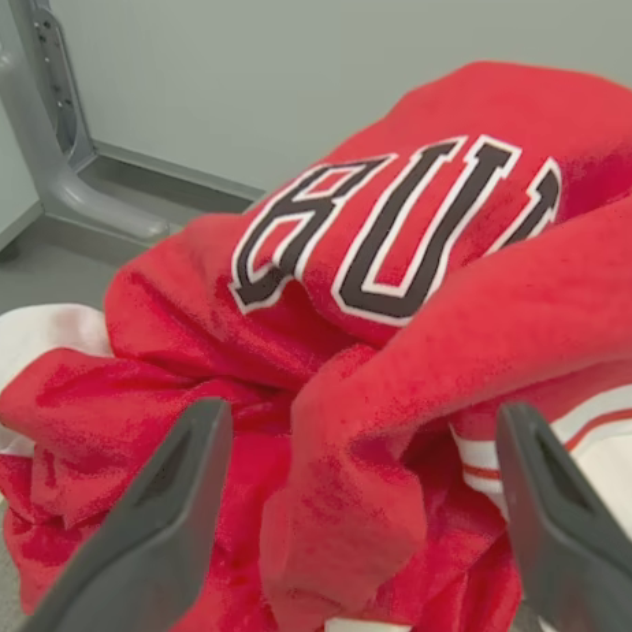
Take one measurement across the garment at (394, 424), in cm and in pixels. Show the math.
Real size ≈ 13.5 cm
Edges: (269, 198), (507, 629)
Apparent size = √((507 - 269)² + (629 - 198)²) = 492 px
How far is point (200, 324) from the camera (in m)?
0.204
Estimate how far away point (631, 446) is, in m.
0.205
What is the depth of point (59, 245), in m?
0.832
